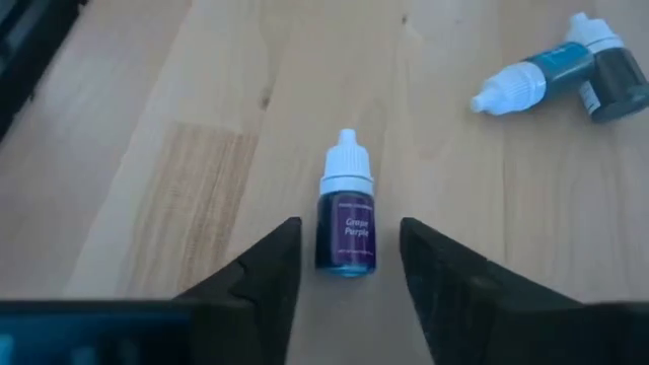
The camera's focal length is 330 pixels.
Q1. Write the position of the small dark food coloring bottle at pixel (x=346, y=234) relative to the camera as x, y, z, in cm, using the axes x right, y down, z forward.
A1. (0.7, 1.6, 9.7)

